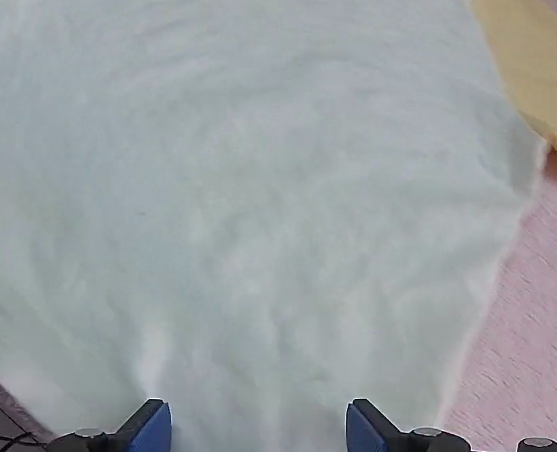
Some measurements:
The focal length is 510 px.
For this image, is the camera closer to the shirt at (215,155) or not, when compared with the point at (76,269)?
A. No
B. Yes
A
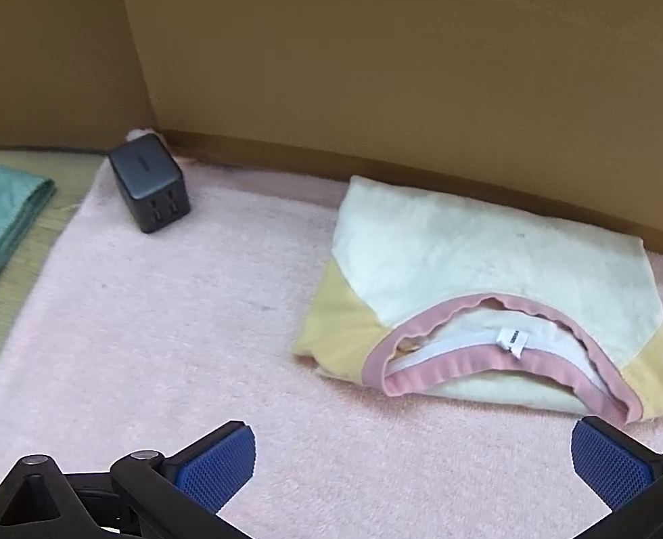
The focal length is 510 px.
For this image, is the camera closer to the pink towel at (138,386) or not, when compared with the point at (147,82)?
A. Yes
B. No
A
